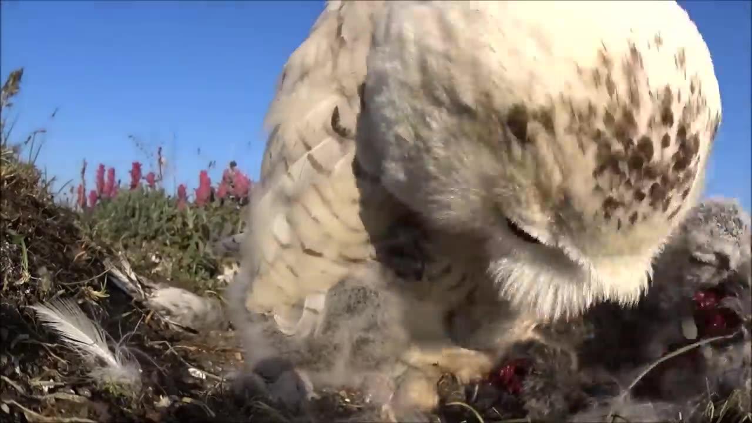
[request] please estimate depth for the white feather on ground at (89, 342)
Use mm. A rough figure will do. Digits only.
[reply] 742
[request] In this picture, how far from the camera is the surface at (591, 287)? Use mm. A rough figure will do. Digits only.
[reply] 666
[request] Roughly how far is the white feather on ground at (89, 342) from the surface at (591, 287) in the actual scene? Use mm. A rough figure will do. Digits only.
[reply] 351
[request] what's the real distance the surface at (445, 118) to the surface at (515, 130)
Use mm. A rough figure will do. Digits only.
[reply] 55
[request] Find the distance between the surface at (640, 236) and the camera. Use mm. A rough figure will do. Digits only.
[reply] 645
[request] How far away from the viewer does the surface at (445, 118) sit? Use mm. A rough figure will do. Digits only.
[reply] 664
